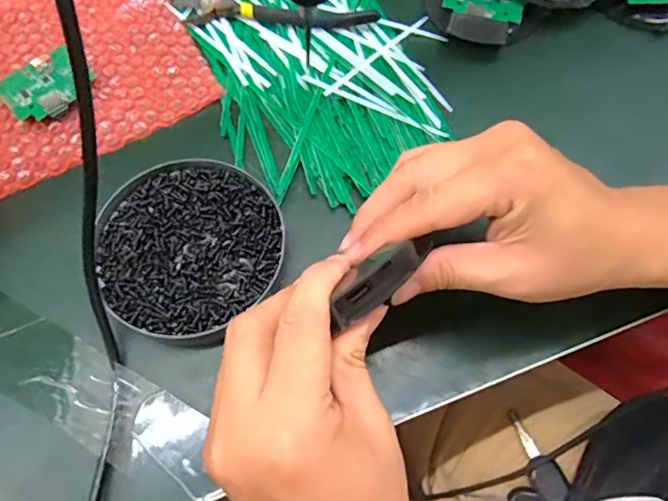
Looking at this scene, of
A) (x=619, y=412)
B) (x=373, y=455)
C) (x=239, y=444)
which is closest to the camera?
(x=239, y=444)

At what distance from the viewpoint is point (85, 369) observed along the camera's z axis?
0.283m

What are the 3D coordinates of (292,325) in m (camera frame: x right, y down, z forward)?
(-0.016, 0.029, 0.192)

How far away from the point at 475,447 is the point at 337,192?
0.890ft

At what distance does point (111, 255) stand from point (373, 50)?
0.236m

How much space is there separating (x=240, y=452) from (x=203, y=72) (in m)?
0.285

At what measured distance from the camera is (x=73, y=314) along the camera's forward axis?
0.977 ft

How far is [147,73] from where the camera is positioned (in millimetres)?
367

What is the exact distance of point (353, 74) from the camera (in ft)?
1.189

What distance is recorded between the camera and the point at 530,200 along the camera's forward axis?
0.219 m

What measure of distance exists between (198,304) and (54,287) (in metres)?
0.097

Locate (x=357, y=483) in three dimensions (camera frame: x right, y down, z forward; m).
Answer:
(0.009, 0.088, 0.191)

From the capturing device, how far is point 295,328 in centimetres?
19.1

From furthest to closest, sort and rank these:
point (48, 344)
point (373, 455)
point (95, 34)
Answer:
point (95, 34)
point (48, 344)
point (373, 455)

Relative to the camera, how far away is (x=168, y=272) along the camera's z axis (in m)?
0.289

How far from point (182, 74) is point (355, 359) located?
0.849ft

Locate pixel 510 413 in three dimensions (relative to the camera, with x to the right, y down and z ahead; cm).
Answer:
(15.1, 14.0, 43.3)

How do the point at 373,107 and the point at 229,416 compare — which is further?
the point at 373,107

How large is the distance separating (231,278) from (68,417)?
0.381 feet

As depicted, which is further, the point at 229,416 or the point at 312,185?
the point at 312,185

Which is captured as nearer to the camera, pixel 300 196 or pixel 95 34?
pixel 300 196

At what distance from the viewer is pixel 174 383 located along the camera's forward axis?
0.284 metres

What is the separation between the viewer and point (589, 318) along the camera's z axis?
300 mm
